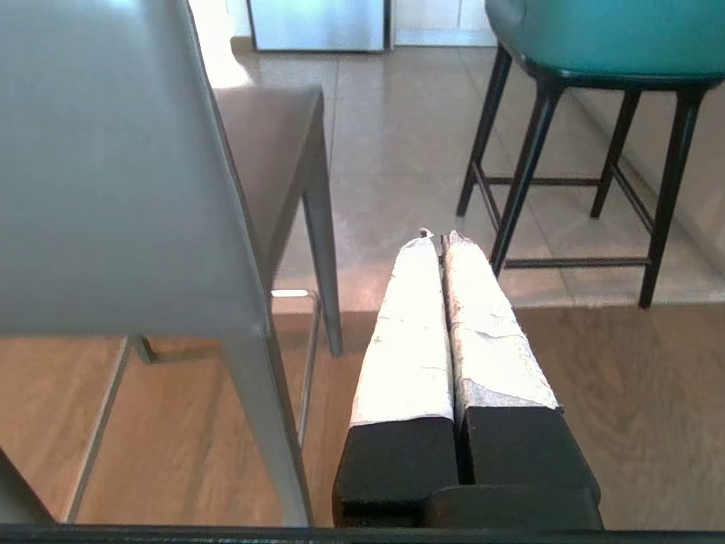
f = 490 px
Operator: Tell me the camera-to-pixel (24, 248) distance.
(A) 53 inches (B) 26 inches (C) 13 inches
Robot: C
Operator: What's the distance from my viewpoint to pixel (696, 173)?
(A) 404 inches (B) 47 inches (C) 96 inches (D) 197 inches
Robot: B
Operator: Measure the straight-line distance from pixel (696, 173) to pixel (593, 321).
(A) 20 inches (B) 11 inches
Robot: A
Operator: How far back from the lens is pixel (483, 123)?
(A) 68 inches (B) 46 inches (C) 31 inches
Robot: B
